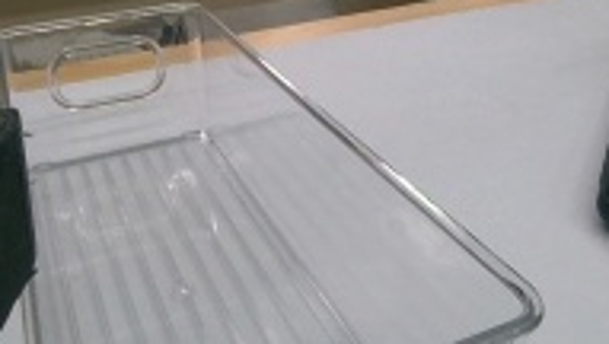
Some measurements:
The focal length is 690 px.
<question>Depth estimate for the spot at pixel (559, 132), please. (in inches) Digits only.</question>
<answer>14.7</answer>
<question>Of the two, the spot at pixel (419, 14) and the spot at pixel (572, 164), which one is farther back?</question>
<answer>spot at pixel (419, 14)</answer>
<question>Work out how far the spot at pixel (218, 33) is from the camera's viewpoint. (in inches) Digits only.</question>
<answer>12.1</answer>
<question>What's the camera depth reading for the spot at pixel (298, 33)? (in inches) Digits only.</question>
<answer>22.9</answer>
